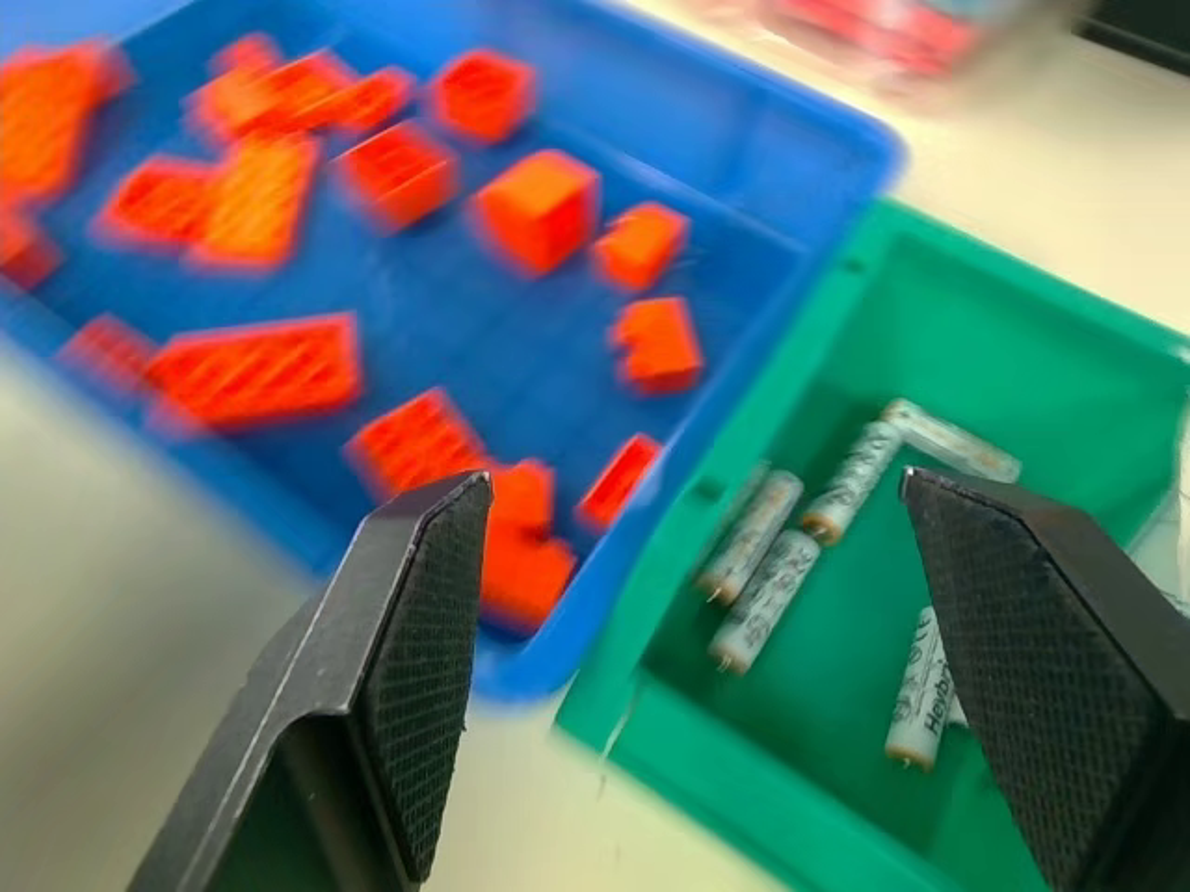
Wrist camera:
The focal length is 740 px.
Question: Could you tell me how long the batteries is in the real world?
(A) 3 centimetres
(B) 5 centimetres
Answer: B

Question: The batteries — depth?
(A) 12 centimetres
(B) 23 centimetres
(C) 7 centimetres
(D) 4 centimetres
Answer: B

